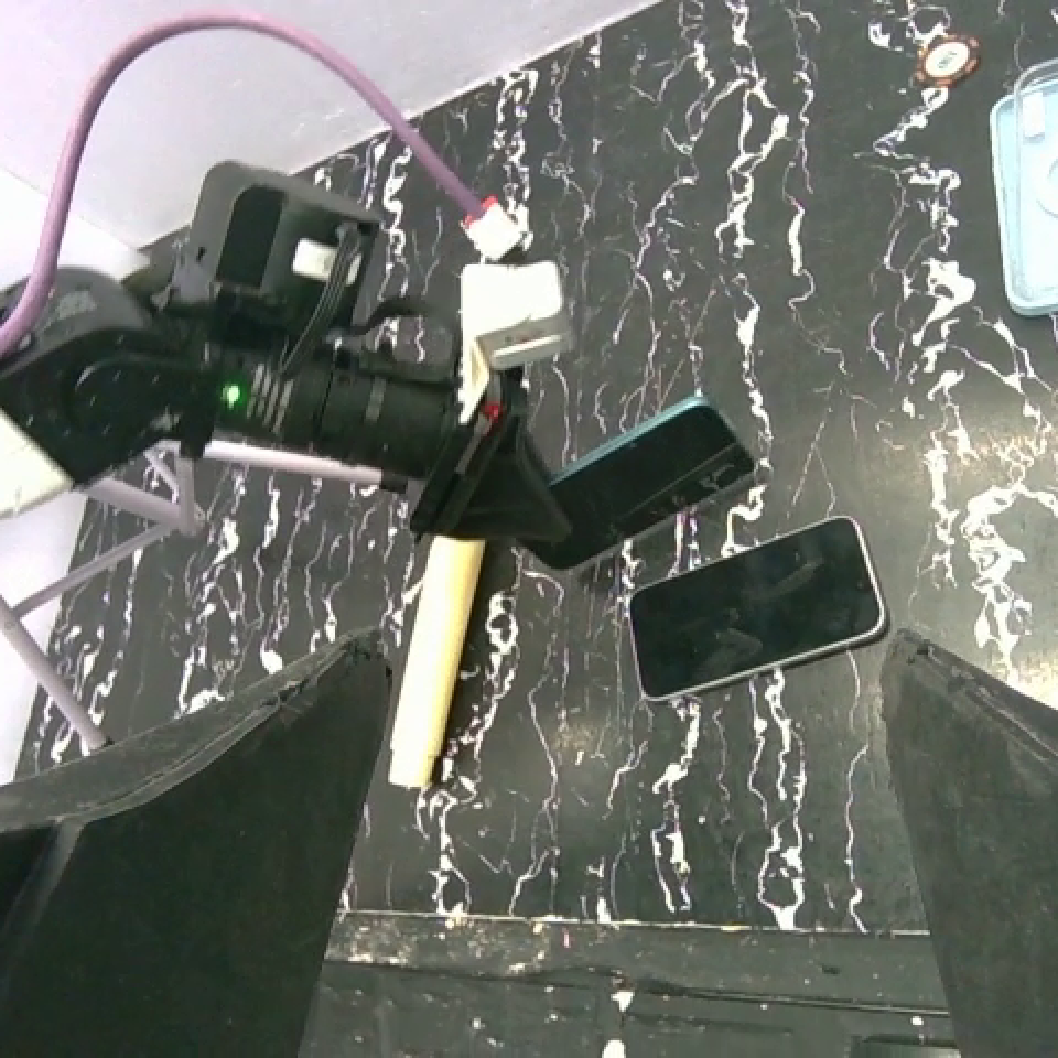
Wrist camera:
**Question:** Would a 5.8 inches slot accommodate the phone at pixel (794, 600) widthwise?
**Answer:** yep

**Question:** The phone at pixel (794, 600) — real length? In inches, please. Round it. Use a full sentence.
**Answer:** The physical length of the phone at pixel (794, 600) comes to roughly 6 inches.

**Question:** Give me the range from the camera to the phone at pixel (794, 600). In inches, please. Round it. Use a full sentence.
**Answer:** The phone at pixel (794, 600) appears at a camera distance of 19 inches.

